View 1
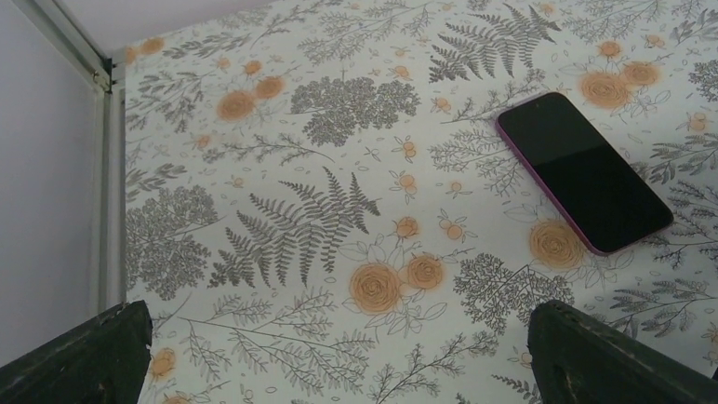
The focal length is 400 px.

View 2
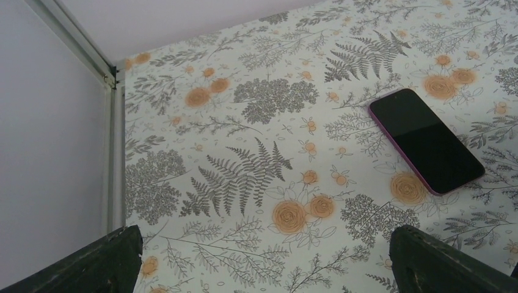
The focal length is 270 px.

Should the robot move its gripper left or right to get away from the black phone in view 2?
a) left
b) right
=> a)
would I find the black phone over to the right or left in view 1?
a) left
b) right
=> b)
